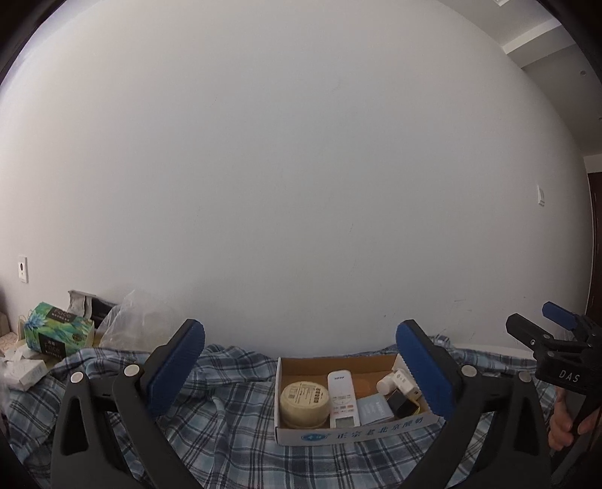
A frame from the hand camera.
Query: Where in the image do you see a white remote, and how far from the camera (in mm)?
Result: (341, 395), 299 mm
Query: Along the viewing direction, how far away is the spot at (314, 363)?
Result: 394 mm
